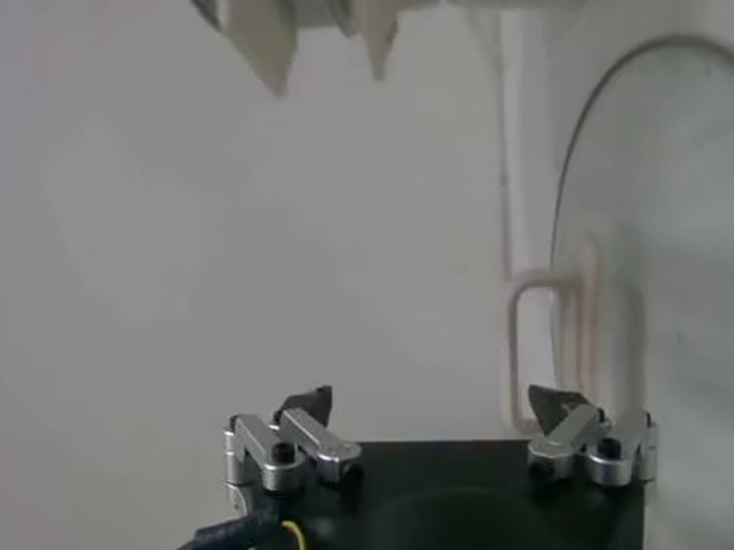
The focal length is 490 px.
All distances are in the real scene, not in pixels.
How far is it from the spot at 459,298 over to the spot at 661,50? 0.402 m
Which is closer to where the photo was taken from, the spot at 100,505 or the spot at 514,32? The spot at 514,32
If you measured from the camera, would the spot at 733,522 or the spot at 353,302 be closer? The spot at 733,522
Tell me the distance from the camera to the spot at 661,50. 0.203 m
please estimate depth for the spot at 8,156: 0.637 m
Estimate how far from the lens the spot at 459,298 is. 0.584 m
